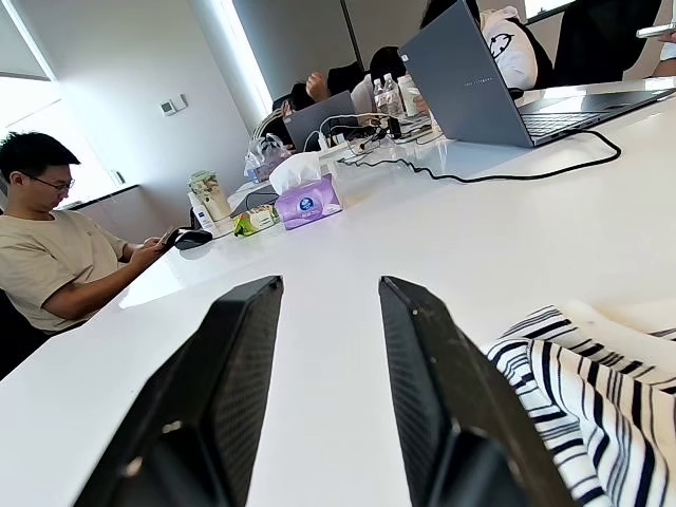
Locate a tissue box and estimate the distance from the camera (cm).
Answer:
(305, 195), 59.4 cm

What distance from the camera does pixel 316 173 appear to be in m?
0.613

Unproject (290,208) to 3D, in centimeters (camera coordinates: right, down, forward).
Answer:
(-9.2, -11.7, 60.1)

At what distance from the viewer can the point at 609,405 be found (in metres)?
0.128

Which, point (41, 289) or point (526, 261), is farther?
point (41, 289)

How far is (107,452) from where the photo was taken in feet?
0.161

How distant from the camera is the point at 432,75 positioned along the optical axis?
64.9cm

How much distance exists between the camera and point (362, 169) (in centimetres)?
89.3

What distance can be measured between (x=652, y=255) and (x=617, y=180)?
0.154 meters

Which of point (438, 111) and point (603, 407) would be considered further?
point (438, 111)

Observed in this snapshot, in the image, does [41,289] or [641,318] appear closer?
[641,318]

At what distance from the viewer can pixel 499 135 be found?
0.578 metres

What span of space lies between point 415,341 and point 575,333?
0.541 ft

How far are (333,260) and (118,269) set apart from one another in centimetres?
95.0

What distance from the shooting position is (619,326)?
0.171 meters

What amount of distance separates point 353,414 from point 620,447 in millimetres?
131

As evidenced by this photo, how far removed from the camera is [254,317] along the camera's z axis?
0.241ft

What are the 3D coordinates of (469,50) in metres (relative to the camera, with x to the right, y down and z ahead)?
(0.198, -0.336, 0.488)

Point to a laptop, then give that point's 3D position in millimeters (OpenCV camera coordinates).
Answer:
[496, 74], at (231, -289, 471)
